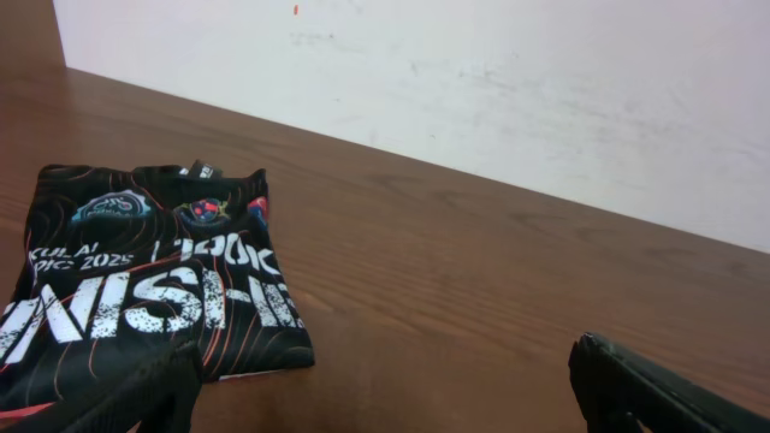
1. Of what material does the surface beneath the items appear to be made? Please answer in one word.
Wood
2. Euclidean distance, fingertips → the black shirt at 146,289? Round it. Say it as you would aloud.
Twenty-one centimetres.
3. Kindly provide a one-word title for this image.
Shirt
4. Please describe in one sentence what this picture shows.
A folded black garment with white lettering and thin orange lines lies on a brown wooden surface beside a white wall, with dark gripper fingers visible at the lower edge.
